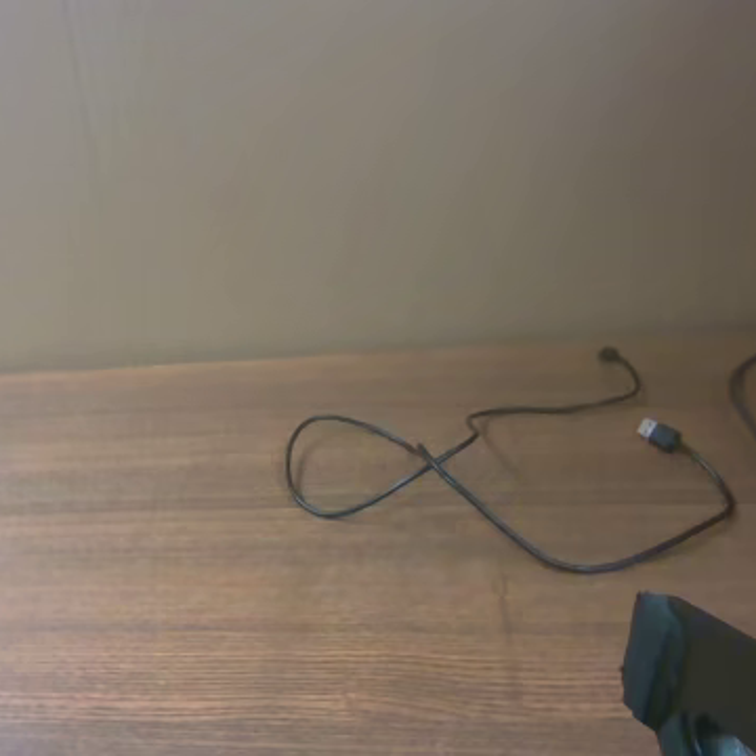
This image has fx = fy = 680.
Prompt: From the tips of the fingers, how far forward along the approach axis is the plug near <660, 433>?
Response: About 0.322 metres

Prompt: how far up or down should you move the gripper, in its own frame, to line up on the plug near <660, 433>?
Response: 0.150 metres down

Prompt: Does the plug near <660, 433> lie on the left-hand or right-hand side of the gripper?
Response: Right

